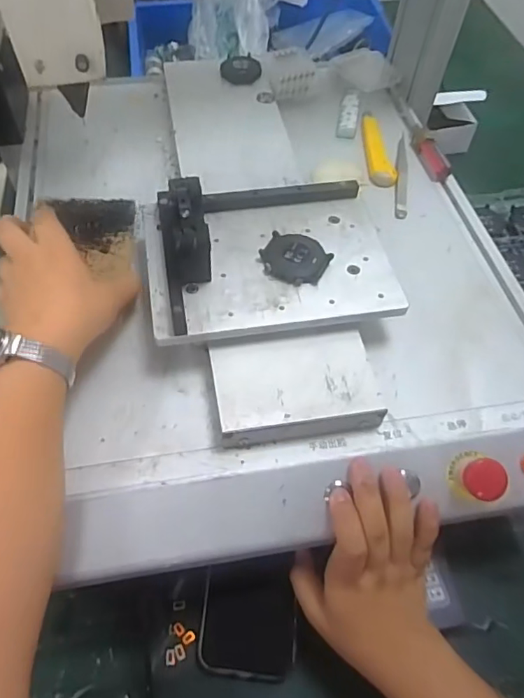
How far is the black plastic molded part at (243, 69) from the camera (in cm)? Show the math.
Edges: (219, 70), (261, 70)
Actual span parallel to the image plane ≈ 5.0 cm
Span in pixels = 261 - 219 = 42 px
Focal length ≈ 520 px
Depth = focal length * actual span / span in pixels = 520 * 5.0 / 42 = 61.9 cm
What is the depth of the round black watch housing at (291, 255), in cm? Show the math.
Edges: (267, 243), (322, 276)
Actual span parallel to the image plane ≈ 5.2 cm
Span in pixels = sqrt((322 - 267)^2 + (276 - 243)^2) = 64 px
Depth = focal length * actual span / span in pixels = 520 * 5.2 / 64 = 42.2 cm
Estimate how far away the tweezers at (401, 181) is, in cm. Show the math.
Edges: (402, 133), (400, 219)
Actual span parallel to the image plane ≈ 9.1 cm
Span in pixels = sqrt((402 - 400)^2 + (219 - 133)^2) = 86 px
Depth = focal length * actual span / span in pixels = 520 * 9.1 / 86 = 55.0 cm
